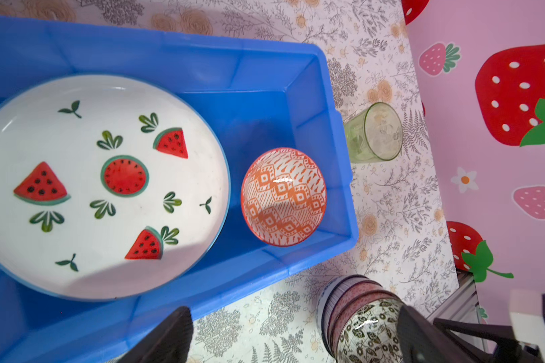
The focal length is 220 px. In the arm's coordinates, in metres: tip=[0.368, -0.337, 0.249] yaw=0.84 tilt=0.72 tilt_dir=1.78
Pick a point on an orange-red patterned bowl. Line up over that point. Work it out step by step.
Orange-red patterned bowl: at (284, 186)
Spot straight below the gripper: (213, 248)
Gap right in the image ≈ 0.094 m
Gap up in the image ≈ 0.079 m
Image right, in the arm's axes = (cos(yaw), sin(yaw)) = (cos(0.84), sin(0.84)) = (0.667, 0.745)
Image up, in the arm's axes = (-sin(yaw), cos(yaw)) = (-0.745, 0.667)
Move = gap right * image right + gap up * image up = 0.094 * (0.667, 0.745) + 0.079 * (-0.745, 0.667) = (0.004, 0.123) m
Goal = tip + move = (0.368, -0.337) + (0.004, 0.123) = (0.372, -0.214) m
Length of the move = sqrt(0.004^2 + 0.123^2) = 0.123 m
Lined up before moving (within 0.02 m)? 0.123 >= 0.02, so no
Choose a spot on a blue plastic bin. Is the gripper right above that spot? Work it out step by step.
Blue plastic bin: at (257, 86)
Spot straight below the gripper: (213, 248)
Gap right in the image ≈ 0.051 m
Gap up in the image ≈ 0.212 m
Image right, in the arm's axes = (cos(yaw), sin(yaw)) = (cos(0.84), sin(0.84)) = (0.667, 0.745)
Image up, in the arm's axes = (-sin(yaw), cos(yaw)) = (-0.745, 0.667)
Move = gap right * image right + gap up * image up = 0.051 * (0.667, 0.745) + 0.212 * (-0.745, 0.667) = (-0.124, 0.179) m
Goal = tip + move = (0.368, -0.337) + (-0.124, 0.179) = (0.244, -0.158) m
Length of the move = sqrt((-0.124)^2 + 0.179^2) = 0.218 m
Lined up (within 0.02 m)? 0.218 >= 0.02, so no
